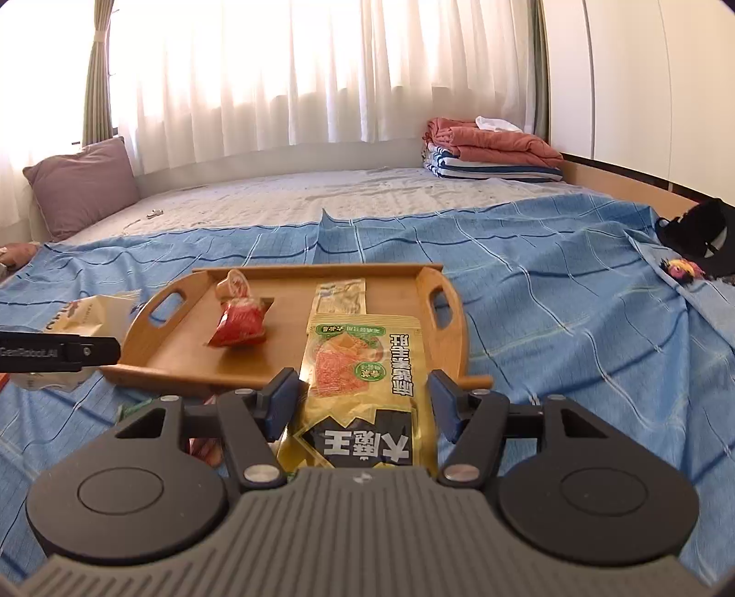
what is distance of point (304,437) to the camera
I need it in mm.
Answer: Point (304,437) sits about 120mm away.
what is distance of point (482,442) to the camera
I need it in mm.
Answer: Point (482,442) sits about 66mm away.
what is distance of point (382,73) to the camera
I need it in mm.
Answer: Point (382,73) sits about 1371mm away.
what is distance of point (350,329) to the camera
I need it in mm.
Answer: Point (350,329) sits about 171mm away.
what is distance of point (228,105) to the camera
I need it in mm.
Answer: Point (228,105) sits about 1403mm away.
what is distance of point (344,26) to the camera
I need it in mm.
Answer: Point (344,26) sits about 1242mm away.
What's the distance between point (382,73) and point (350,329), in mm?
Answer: ~1597mm
